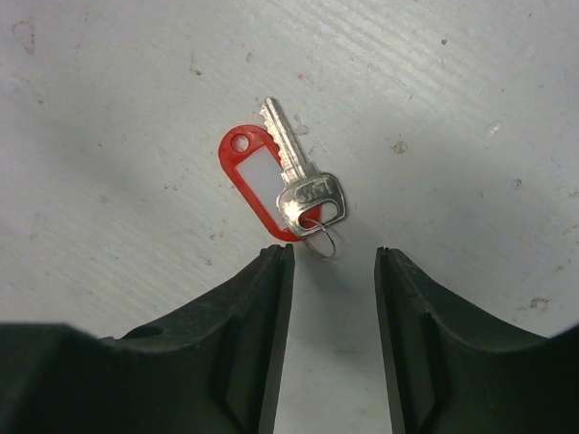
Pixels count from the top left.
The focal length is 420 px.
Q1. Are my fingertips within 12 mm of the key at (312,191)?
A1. No

